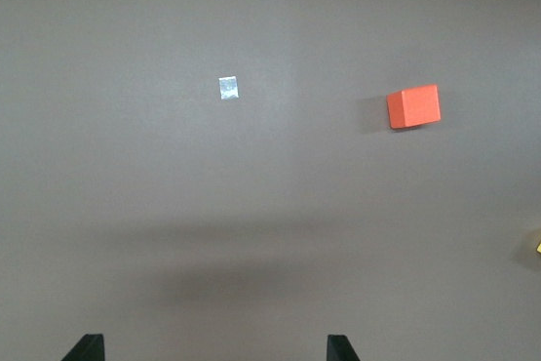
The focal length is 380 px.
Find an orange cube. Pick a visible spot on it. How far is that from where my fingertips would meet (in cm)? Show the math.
Where the fingertips would meet: pixel (217, 343), depth ≈ 16.4 cm
Orange cube: pixel (414, 107), depth ≈ 50.4 cm
Forward = object depth - fingertip depth = 50.4 - 16.4 = 34.0 cm
Right of the fingertips ≈ 24.4 cm
Down from the fingertips ≈ -18.7 cm
Total distance = sqrt(forward^2 + right^2 + down^2) = sqrt(34.0^2 + 24.4^2 + (-18.7)^2) = 45.8 cm
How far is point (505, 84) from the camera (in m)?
0.553
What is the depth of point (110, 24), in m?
0.517
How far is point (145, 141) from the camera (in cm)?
54.0
